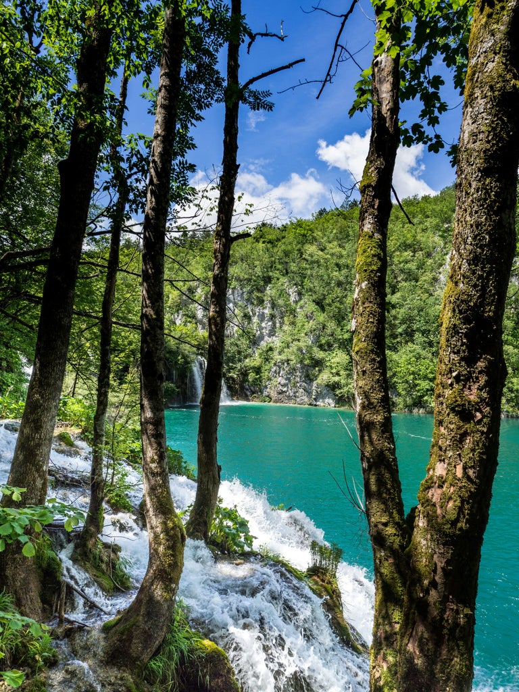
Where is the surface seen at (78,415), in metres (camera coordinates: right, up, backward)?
(-5.64, -2.17, -11.29)

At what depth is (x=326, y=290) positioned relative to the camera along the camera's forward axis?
60.6 m

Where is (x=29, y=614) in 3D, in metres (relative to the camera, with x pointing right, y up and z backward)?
(-1.89, -2.21, -2.99)

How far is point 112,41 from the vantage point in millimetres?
4910

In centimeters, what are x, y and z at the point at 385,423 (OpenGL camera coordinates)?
(76, -47, -220)

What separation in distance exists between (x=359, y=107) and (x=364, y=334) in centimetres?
195

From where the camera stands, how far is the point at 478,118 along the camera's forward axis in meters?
1.55

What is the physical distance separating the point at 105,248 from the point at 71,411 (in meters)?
5.90

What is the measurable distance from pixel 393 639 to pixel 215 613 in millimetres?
2942

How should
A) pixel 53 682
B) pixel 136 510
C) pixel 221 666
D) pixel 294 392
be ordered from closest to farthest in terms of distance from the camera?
pixel 53 682 < pixel 221 666 < pixel 136 510 < pixel 294 392

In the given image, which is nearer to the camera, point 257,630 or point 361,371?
point 361,371

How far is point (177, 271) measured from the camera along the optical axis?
6.53 metres

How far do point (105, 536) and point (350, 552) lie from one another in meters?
5.74

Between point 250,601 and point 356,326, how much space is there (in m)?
3.97

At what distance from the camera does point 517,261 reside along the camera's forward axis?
1758 centimetres

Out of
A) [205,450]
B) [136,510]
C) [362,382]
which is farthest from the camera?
[136,510]

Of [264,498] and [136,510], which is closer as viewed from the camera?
[136,510]

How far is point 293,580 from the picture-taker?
5184mm

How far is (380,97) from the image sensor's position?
237 cm

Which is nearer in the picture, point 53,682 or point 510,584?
point 53,682

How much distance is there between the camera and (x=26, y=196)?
794 centimetres

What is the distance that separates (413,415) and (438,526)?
128ft

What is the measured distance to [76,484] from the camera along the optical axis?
22.0 feet
